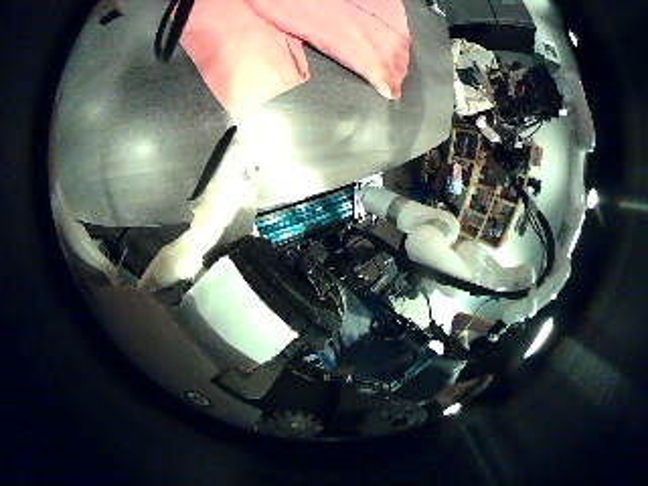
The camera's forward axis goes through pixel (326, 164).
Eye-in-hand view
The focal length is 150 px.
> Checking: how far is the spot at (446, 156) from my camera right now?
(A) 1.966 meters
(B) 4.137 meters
A
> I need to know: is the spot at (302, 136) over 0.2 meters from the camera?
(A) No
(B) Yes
B
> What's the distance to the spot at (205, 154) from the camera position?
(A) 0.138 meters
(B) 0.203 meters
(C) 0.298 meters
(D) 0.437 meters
B
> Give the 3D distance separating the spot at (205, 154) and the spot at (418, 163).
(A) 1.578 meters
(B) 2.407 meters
B
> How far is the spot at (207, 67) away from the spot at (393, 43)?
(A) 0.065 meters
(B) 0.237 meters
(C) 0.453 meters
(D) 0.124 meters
C
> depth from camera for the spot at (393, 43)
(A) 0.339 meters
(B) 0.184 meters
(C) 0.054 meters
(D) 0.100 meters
A
